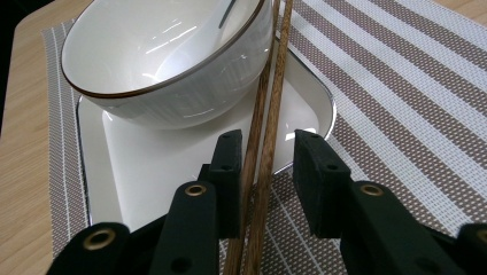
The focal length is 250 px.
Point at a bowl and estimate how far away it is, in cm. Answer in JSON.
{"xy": [164, 57], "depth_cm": 17.0}
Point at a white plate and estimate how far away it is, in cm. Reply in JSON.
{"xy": [140, 160], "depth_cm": 17.1}
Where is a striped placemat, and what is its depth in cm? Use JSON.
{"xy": [394, 53], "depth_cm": 16.1}
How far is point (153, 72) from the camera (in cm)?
16.7
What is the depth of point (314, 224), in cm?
7.8
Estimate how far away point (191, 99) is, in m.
0.109
